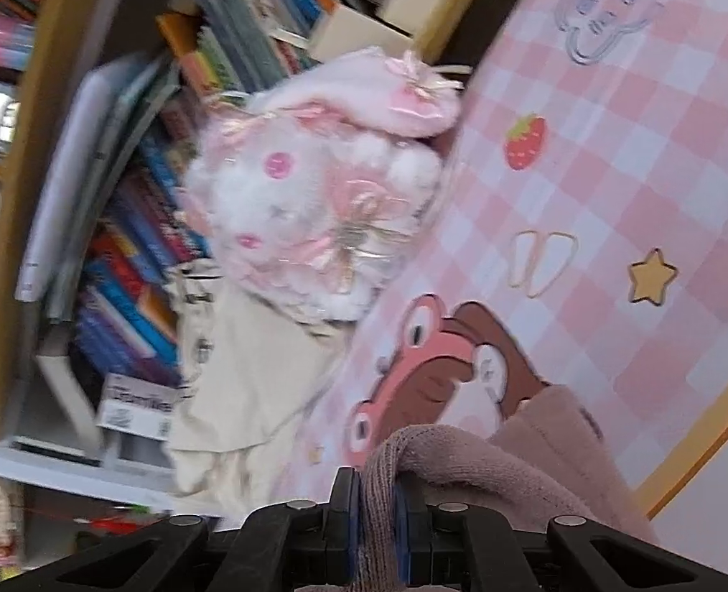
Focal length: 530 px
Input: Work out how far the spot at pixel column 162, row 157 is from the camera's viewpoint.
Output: about 47.4 cm
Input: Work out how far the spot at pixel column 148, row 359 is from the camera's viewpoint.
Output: about 59.9 cm
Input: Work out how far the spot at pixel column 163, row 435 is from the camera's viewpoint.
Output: about 58.1 cm
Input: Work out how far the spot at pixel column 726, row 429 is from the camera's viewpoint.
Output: about 15.7 cm
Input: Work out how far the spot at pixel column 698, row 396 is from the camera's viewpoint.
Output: about 17.2 cm
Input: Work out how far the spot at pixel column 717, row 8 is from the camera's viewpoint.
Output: about 19.7 cm
